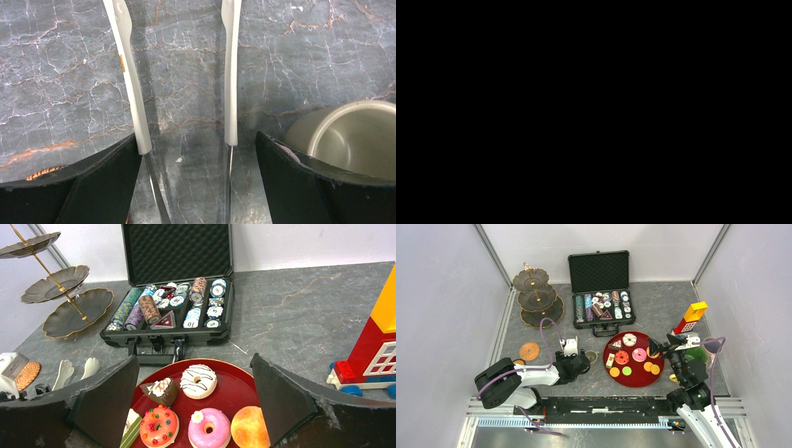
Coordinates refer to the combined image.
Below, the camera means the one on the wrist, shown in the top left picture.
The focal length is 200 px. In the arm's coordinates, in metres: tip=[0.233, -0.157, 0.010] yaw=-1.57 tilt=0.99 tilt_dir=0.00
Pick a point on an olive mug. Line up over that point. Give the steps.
Olive mug: at (360, 135)
Spot straight below the gripper: (198, 138)
Error right in the image: about 0.107 m
Error up in the image: about 0.001 m
Image right, in the arm's axes = (cos(yaw), sin(yaw)) = (cos(-1.57), sin(-1.57)) = (0.001, -1.000)
Image up, in the arm's axes = (-sin(yaw), cos(yaw)) = (1.000, 0.001)
Move = error right * image right + error up * image up = 0.107 * (0.001, -1.000) + 0.001 * (1.000, 0.001) = (0.001, -0.107) m
Target = tip + move = (0.233, -0.157) + (0.001, -0.107) = (0.234, -0.264) m
Length of the move = sqrt(0.001^2 + (-0.107)^2) = 0.107 m
Lined up before moving (within 0.02 m)? 0.107 >= 0.02, so no
